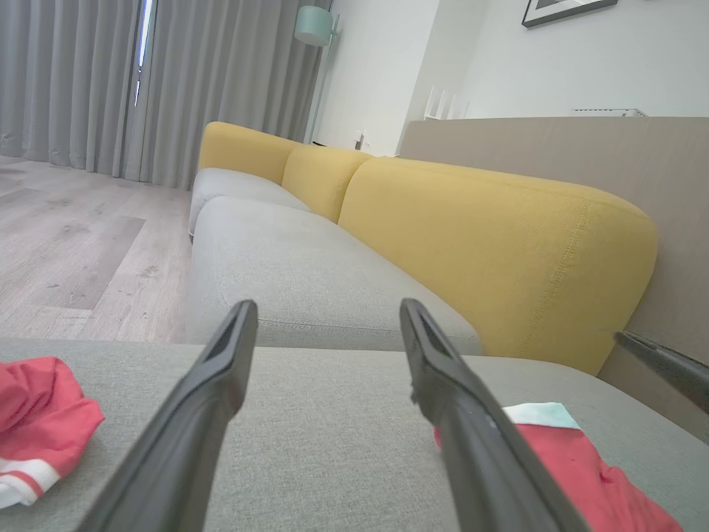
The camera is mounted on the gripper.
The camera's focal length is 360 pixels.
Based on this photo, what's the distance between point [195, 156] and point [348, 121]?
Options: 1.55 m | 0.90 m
1.55 m

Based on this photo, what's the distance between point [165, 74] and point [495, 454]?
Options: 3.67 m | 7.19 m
3.67 m

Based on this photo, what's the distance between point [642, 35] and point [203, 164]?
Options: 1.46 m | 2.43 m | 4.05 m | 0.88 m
2.43 m

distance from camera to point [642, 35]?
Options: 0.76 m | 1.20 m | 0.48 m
1.20 m

